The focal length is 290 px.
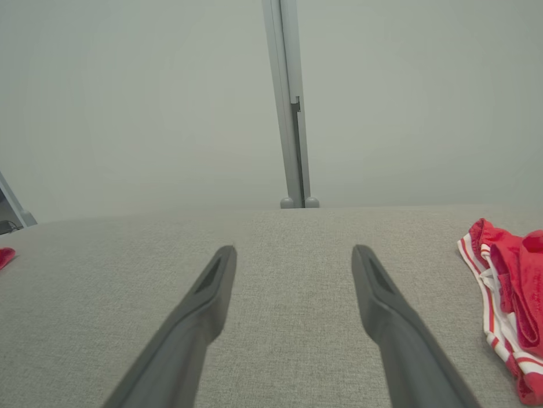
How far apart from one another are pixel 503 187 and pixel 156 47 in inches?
36.10

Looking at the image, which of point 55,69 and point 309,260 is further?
point 55,69

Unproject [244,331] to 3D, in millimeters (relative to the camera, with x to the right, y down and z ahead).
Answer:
(-25, 116, 253)

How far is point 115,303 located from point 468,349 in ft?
1.139

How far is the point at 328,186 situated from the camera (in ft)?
2.565

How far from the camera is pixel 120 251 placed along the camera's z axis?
0.422 meters

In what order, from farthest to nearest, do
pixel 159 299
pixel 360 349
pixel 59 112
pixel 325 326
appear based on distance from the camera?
pixel 59 112, pixel 159 299, pixel 325 326, pixel 360 349

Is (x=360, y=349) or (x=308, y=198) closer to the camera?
(x=360, y=349)

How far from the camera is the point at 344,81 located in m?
0.661

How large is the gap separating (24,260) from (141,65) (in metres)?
0.531

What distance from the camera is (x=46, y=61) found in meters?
0.798

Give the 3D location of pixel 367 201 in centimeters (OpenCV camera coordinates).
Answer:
(26.3, -0.6, 77.6)

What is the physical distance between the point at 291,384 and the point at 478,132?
0.700 m

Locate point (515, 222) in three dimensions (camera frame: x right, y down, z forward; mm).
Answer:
(332, 24, 363)

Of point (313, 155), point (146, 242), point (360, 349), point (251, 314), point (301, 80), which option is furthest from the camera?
point (313, 155)

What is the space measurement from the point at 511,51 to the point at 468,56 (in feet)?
0.274

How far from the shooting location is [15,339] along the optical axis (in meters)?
0.291

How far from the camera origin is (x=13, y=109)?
88.6cm

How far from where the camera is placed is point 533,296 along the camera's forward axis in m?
0.203

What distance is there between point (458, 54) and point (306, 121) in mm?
346

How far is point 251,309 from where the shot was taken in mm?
275

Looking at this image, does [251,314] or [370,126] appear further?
[370,126]

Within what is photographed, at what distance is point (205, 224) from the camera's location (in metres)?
0.470
